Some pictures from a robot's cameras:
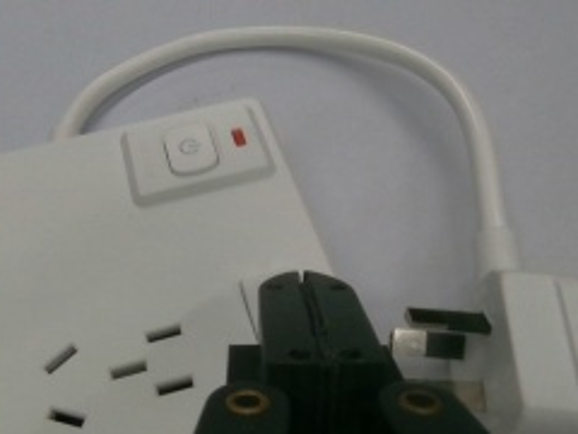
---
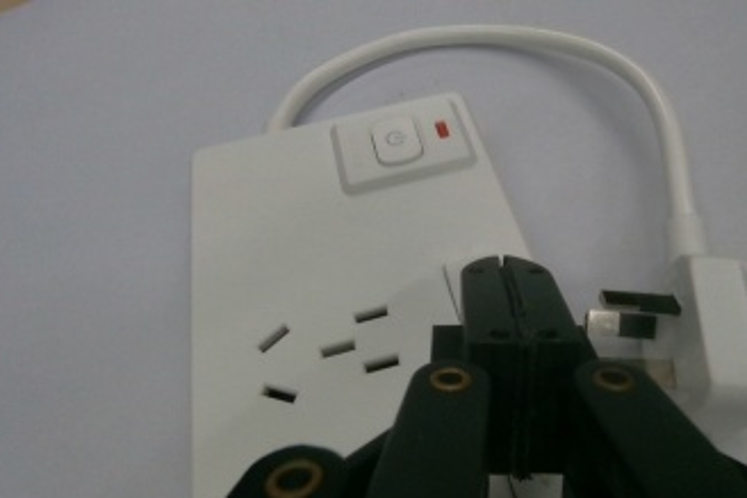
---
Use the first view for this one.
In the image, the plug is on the right.
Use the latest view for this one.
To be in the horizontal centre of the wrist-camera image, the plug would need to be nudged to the left.
